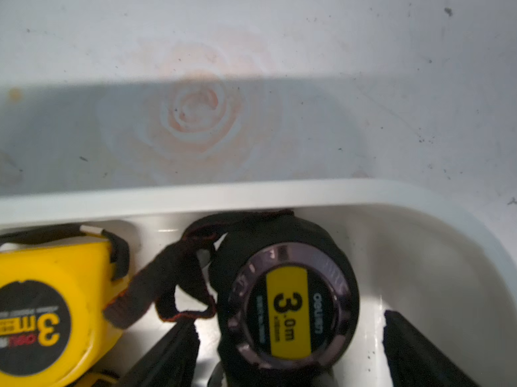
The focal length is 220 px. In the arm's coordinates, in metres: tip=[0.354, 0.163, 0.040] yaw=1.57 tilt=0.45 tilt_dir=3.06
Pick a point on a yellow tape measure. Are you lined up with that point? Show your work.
Yellow tape measure: pixel (31, 299)
Spot straight below the gripper: (284, 320)
Gap right in the image ≈ -0.099 m
Gap up in the image ≈ 0.011 m
Image right, in the arm's axes = (cos(yaw), sin(yaw)) = (cos(1.57), sin(1.57)) = (0.001, 1.000)
Image up, in the arm's axes = (-sin(yaw), cos(yaw)) = (-1.000, 0.001)
Move = gap right · image right + gap up · image up = -0.099 · (0.001, 1.000) + 0.011 · (-1.000, 0.001) = (-0.011, -0.099) m
New position = tip + move = (0.354, 0.163) + (-0.011, -0.099) = (0.343, 0.064) m
Distance to move = √((-0.011)² + (-0.099)²) = 0.100 m
Lined up (within 0.02 m)? 0.100 ≥ 0.02, so no
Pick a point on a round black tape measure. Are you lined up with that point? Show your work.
Round black tape measure: pixel (291, 299)
Spot straight below the gripper: (284, 320)
Gap right in the image ≈ 0.002 m
Gap up in the image ≈ 0.014 m
Image right, in the arm's axes = (cos(yaw), sin(yaw)) = (cos(1.57), sin(1.57)) = (0.001, 1.000)
Image up, in the arm's axes = (-sin(yaw), cos(yaw)) = (-1.000, 0.001)
Move = gap right · image right + gap up · image up = 0.002 · (0.001, 1.000) + 0.014 · (-1.000, 0.001) = (-0.014, 0.002) m
New position = tip + move = (0.354, 0.163) + (-0.014, 0.002) = (0.340, 0.165) m
Distance to move = √((-0.014)² + 0.002²) = 0.014 m
Lined up (within 0.02 m)? 0.014 < 0.02, so yes
